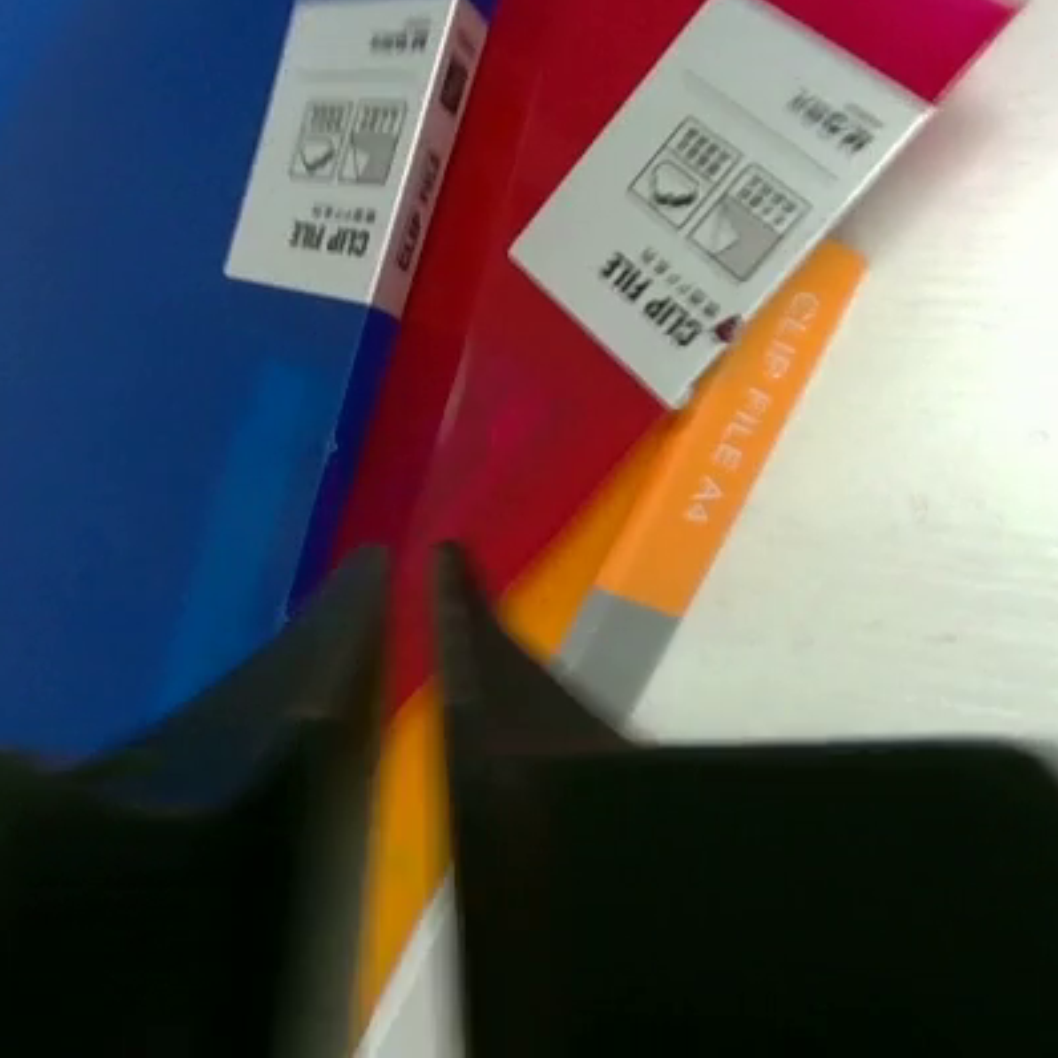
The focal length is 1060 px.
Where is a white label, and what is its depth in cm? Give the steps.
Position in the image: (753, 134)
Edges: (588, 327), (829, 44)
Apparent size = sqrt((829 - 588)**2 + (327 - 44)**2) = 372 px
Physical size ~ 7.0 cm
Distance from the camera = focal length * physical size / apparent size = 1060 * 7.0 / 372 = 19.9 cm
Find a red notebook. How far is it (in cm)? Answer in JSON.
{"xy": [506, 418], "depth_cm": 22.8}
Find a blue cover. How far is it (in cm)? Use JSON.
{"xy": [105, 434], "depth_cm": 28.2}
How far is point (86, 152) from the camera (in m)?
0.300
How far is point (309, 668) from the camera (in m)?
0.097
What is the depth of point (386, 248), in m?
0.231
